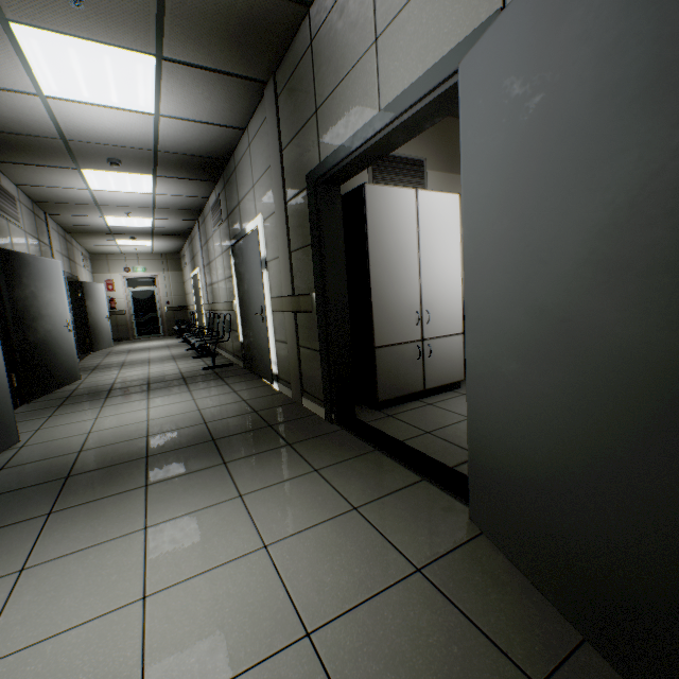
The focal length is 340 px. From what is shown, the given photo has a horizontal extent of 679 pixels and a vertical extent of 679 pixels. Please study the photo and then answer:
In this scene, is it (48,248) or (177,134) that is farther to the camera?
(48,248)

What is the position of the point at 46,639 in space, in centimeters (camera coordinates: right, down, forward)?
(-106, 108, 122)

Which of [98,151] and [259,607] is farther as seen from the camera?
[98,151]

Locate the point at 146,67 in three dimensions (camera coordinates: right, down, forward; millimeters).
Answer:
(-1723, -2434, 3037)

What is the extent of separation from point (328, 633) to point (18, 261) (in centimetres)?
588

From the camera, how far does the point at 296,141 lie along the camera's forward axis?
10.0 ft

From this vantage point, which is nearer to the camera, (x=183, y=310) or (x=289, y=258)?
(x=289, y=258)

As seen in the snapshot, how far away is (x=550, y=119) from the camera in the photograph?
1001mm

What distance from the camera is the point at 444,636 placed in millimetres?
1134

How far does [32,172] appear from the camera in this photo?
5.06 metres

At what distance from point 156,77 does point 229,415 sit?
3.32m

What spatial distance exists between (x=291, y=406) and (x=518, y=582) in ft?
8.68

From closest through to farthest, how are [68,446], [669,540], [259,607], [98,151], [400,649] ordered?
1. [669,540]
2. [400,649]
3. [259,607]
4. [68,446]
5. [98,151]

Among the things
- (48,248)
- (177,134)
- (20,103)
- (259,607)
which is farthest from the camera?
(48,248)

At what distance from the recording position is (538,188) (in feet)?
3.50

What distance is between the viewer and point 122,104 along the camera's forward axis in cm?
356

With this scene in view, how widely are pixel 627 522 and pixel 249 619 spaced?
1.26 meters

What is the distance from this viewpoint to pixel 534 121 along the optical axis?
1.06 meters

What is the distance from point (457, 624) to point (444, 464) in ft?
3.49

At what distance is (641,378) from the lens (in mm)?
827

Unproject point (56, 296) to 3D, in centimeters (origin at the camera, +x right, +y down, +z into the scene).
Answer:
(-450, -68, 541)

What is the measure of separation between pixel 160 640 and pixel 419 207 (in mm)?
3485

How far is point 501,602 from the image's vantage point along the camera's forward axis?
1240 millimetres
